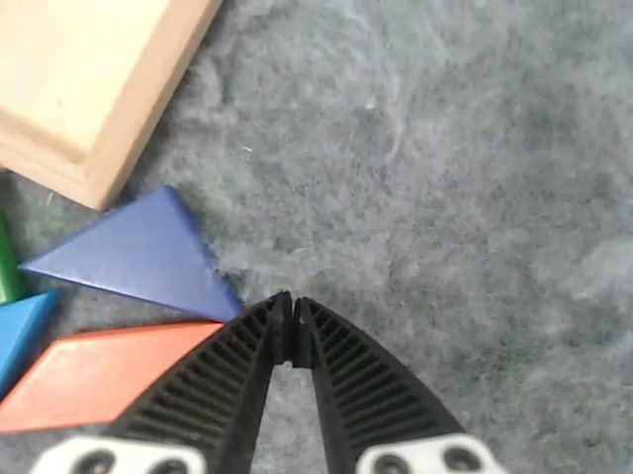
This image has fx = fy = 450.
Would you say the spot at pixel (124,274) lies more than 0.07 m from where the camera is? (Y/N)
Y
Along the viewing direction, how far away is the spot at pixel (316,277)? Use m. A rough figure will do. Digits only.
0.15
Who's farther from the camera here, the spot at pixel (429,449) or the spot at pixel (287,124)?
spot at pixel (287,124)
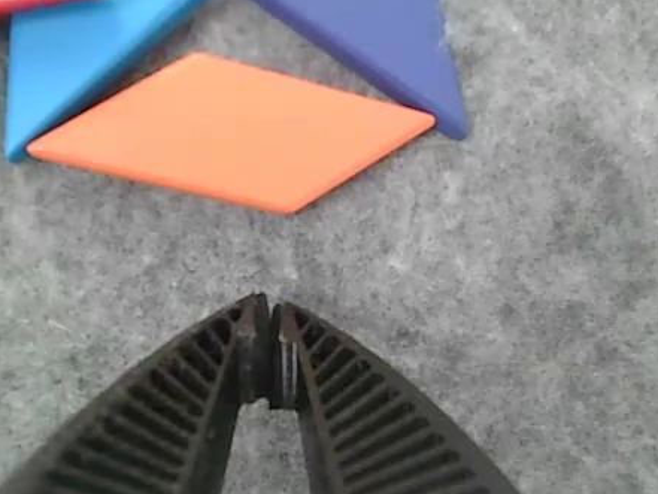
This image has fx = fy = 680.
Would you say the spot at pixel (570,212) lies more than 0.2 m from where the camera is? (Y/N)
N
Along the viewing direction, how far away is the spot at pixel (581,278)? Use m. A rough figure will do. Digits only.
0.15
Who's farther from the camera here, the spot at pixel (243,366) or the spot at pixel (482,414)?
spot at pixel (482,414)
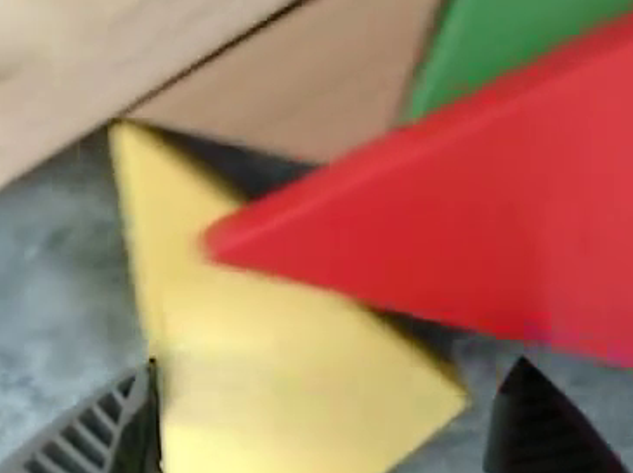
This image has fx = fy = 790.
Would you say the spot at pixel (37,293) lies more than 0.06 m from where the camera is? (Y/N)
Y
Along the viewing direction, how far away is the spot at pixel (0,260)? Use m. A rough figure will do. Digits only.
0.10
